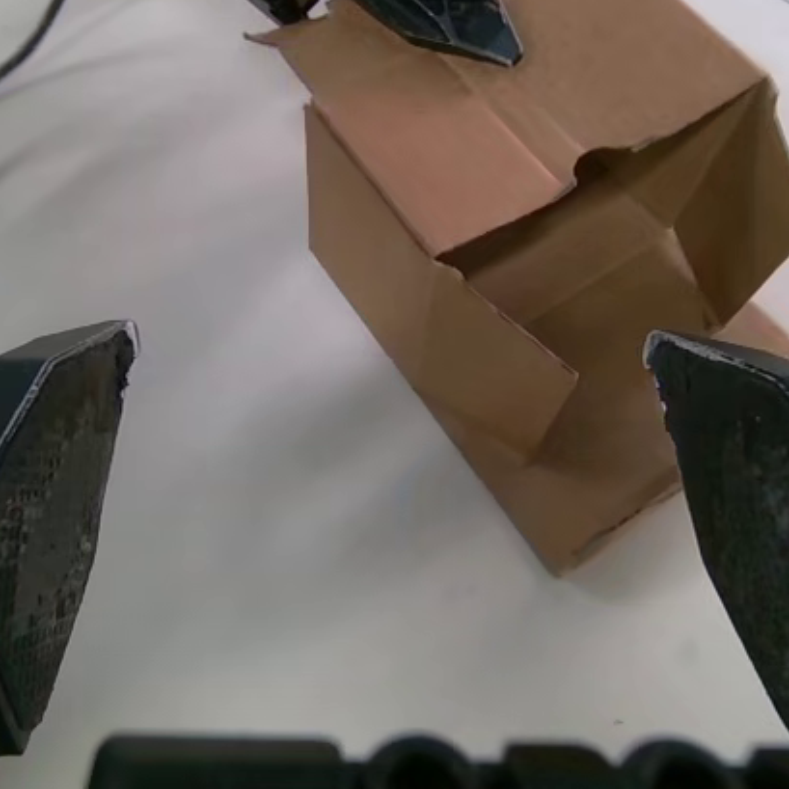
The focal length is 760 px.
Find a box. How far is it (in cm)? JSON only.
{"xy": [635, 103], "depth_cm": 17.8}
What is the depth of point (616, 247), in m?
0.247
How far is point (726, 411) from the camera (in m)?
0.084
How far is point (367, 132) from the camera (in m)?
0.181
